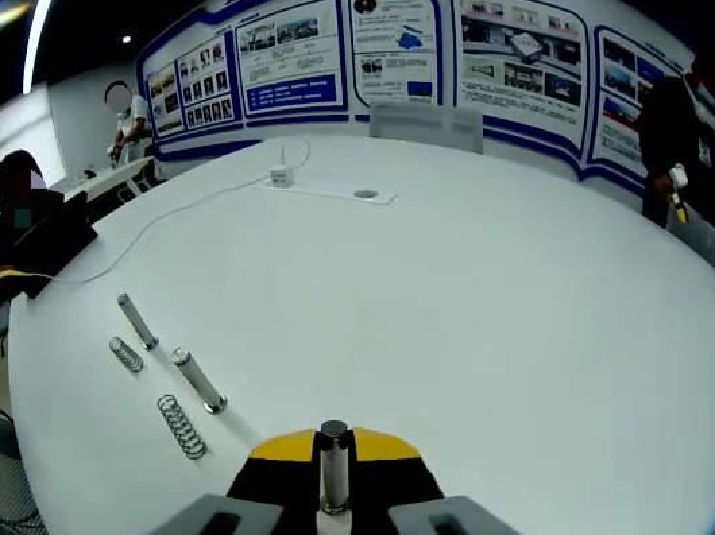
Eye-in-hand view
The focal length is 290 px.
Relative to the camera, the spot at (557,201) sits at a depth of 51.2 cm.
The spot at (234,89) has a depth from the camera of 231.4 cm.
The z-distance from the camera to the spot at (431,348) is 20.5 cm.
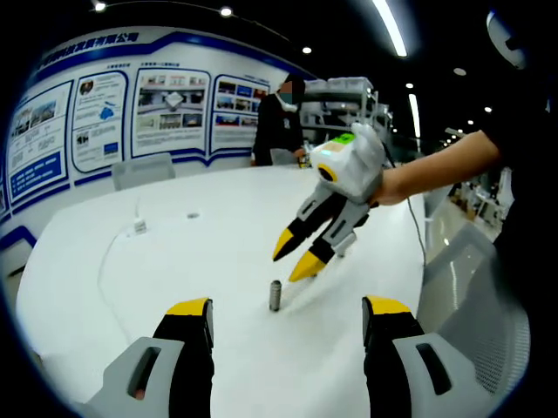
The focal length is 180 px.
Relative to the camera, the spot at (190,110) sits at a depth of 171.2 cm.
The spot at (230,177) has a depth from the camera of 99.8 cm.
The z-distance from the camera to the spot at (222,122) is 209.9 cm.
